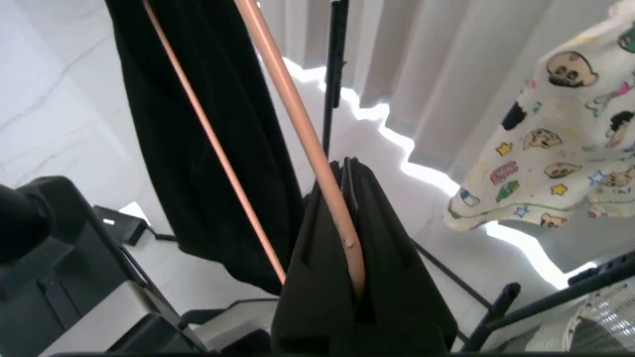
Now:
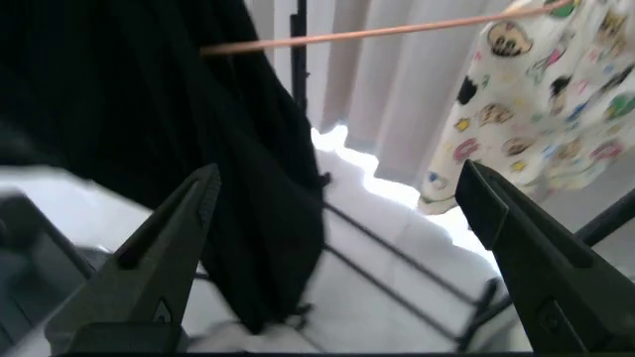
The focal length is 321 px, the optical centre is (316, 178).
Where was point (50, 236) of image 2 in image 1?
[92, 225]
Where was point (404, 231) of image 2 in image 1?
[427, 226]
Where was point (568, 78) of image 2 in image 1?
[631, 114]
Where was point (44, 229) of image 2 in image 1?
[87, 221]
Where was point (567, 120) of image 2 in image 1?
[623, 151]
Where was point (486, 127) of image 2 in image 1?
[530, 150]
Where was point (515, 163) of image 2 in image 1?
[556, 186]
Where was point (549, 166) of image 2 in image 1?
[594, 192]
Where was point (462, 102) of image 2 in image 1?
[507, 128]
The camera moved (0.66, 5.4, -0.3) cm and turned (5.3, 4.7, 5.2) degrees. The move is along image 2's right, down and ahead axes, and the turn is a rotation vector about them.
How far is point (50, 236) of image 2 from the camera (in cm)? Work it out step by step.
In image 1: (92, 225)
Lens distortion: small
With the camera's turn undone = (92, 225) rotated by (-5.3, -4.7, -5.2) degrees = (52, 283)
Disparity in y = 283 - 236 = 47 px
Pixels from centre = 283 - 178 = 105 px
Depth = (focal length · move down - pixels from centre · move ahead) / disparity = (321 · 5.4 - 105 · (-0.3)) / 47 = (1733.4 - (-31.5)) / 47 = 1764.9 / 47 = 37.6 cm
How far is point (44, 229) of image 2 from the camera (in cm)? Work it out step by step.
In image 1: (87, 221)
Lens distortion: too large to triangulate
Estimated depth ≈ 37.5 cm
